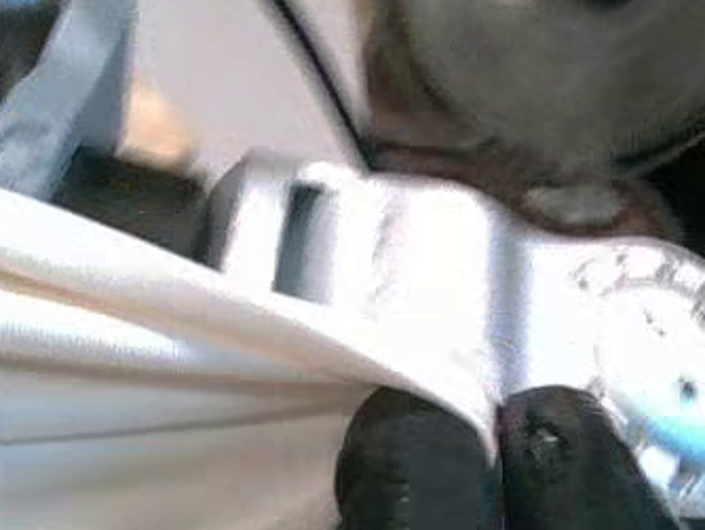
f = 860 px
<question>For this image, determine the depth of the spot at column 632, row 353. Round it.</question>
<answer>approximately 6 inches</answer>
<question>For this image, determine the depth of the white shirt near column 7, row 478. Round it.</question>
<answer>approximately 4 inches</answer>
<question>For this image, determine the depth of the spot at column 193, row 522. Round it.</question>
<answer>approximately 4 inches</answer>
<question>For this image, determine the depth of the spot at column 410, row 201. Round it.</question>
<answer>approximately 5 inches</answer>
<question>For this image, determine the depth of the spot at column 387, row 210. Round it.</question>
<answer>approximately 5 inches</answer>
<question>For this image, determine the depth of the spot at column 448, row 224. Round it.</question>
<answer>approximately 5 inches</answer>
